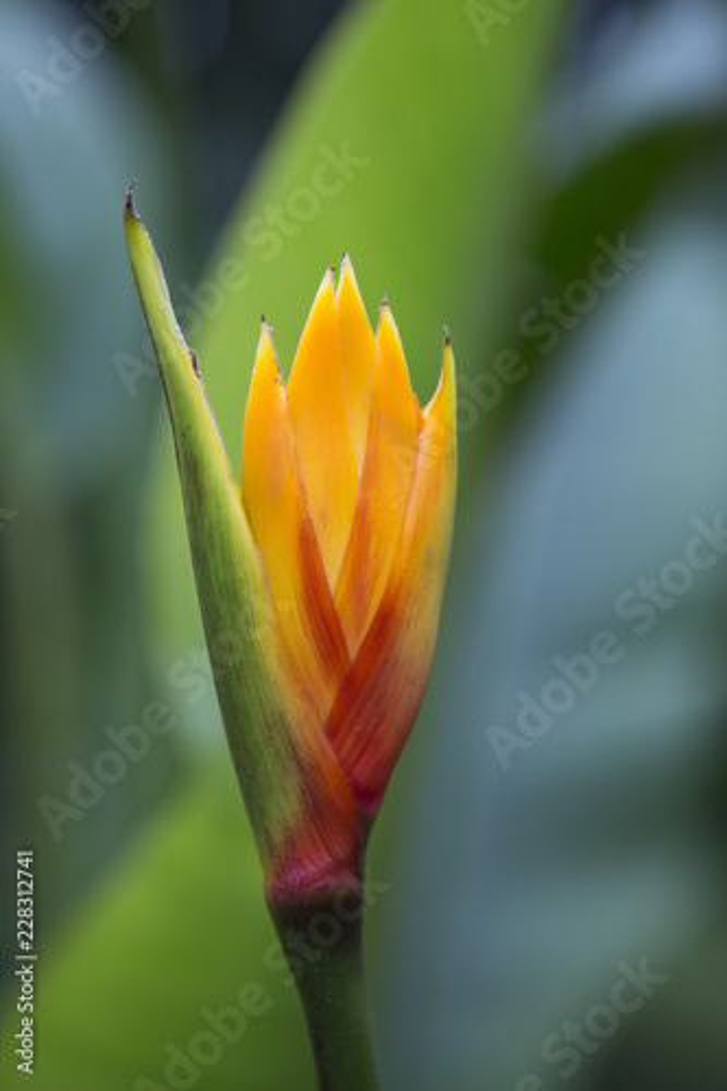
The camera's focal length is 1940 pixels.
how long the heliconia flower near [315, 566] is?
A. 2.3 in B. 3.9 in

B

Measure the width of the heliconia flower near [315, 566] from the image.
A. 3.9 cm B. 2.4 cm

A

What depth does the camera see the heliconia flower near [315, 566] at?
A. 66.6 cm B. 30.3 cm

B

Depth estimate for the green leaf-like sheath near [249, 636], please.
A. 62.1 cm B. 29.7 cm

B

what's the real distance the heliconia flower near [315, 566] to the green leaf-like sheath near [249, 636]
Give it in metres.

0.016 m

